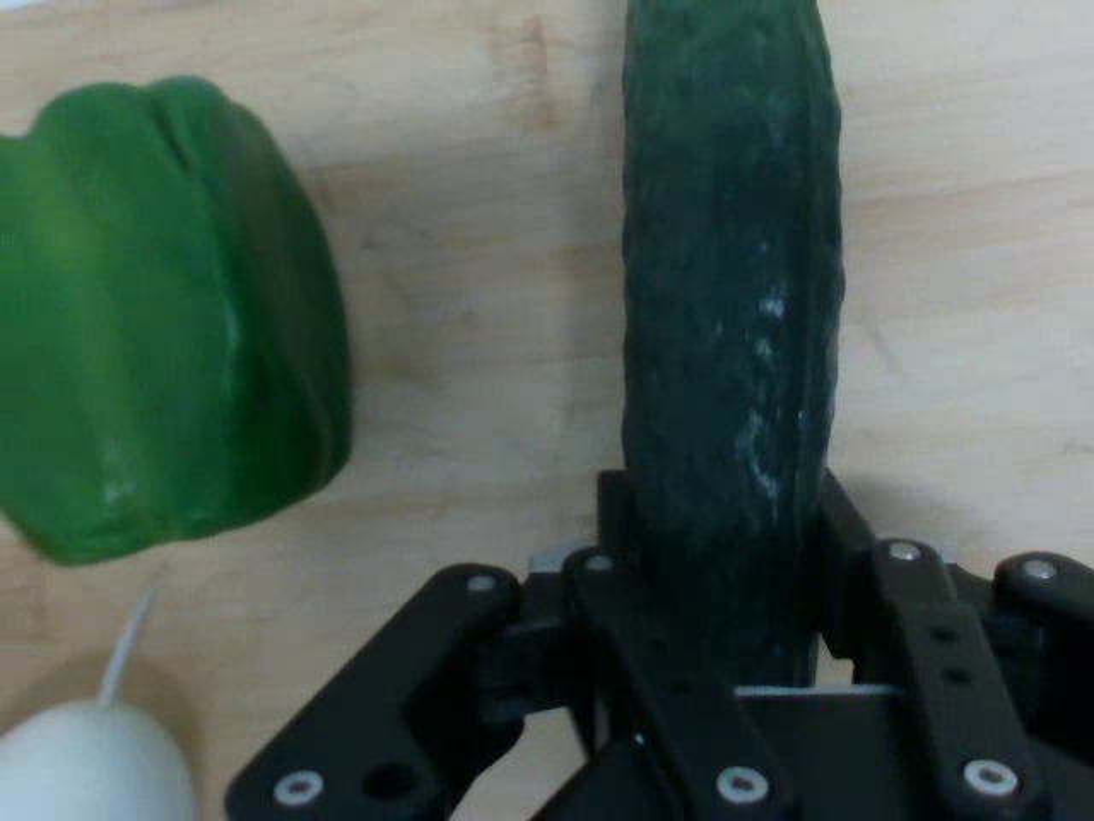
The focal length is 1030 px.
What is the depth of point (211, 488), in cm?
16.5
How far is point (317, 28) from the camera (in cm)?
20.8
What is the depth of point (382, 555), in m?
0.205
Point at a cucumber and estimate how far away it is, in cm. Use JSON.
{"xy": [730, 103], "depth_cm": 14.8}
